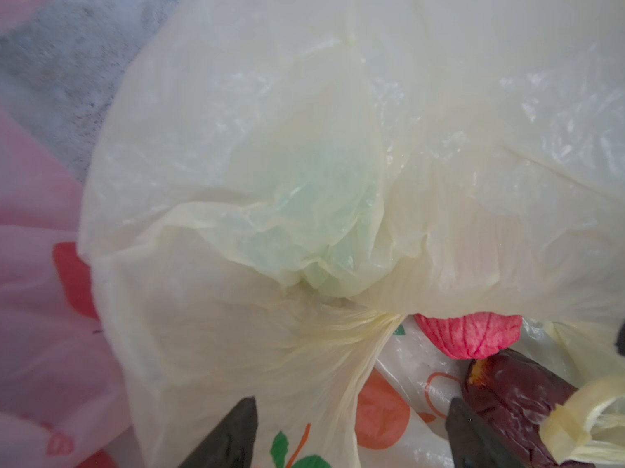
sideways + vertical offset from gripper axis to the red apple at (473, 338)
6.7 centimetres to the right, 2.2 centimetres down
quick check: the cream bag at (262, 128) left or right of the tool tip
left
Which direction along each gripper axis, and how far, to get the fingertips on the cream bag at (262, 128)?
2.6 centimetres to the left, 8.2 centimetres up, 2.4 centimetres forward
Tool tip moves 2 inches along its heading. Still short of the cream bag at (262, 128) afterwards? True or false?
false
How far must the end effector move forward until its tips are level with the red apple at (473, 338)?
5.4 centimetres
